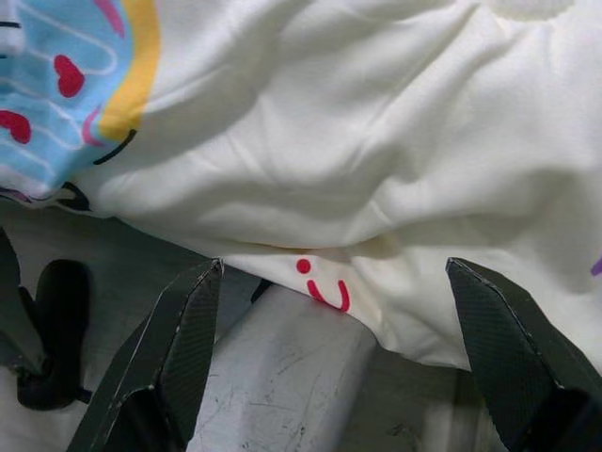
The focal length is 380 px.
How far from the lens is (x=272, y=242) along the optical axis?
18.6cm

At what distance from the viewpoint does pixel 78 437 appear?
0.201 feet

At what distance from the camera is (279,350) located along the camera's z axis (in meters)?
0.182

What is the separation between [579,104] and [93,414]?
0.496 ft

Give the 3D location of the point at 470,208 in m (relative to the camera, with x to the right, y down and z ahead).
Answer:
(0.061, -0.004, 0.137)

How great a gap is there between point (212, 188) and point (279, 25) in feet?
0.223

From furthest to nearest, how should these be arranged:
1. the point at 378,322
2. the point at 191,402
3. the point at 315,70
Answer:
the point at 378,322
the point at 315,70
the point at 191,402

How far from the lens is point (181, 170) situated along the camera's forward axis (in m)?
0.157

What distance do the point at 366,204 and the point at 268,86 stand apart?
0.060 metres

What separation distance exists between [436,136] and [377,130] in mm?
20

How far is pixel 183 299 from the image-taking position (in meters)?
0.084

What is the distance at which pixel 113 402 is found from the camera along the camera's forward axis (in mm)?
64

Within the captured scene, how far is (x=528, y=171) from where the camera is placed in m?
0.125

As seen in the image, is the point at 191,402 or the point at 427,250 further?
the point at 427,250

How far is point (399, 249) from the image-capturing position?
18.1cm

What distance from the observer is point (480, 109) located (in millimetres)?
125

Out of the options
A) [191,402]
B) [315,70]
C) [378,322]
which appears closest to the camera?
[191,402]

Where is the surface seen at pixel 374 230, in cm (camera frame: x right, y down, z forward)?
(3.1, 0.4, 16.3)

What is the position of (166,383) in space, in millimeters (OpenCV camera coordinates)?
(-24, 30, 69)

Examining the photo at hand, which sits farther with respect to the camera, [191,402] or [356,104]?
[356,104]

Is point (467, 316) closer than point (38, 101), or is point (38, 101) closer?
point (467, 316)

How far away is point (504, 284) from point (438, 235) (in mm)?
79
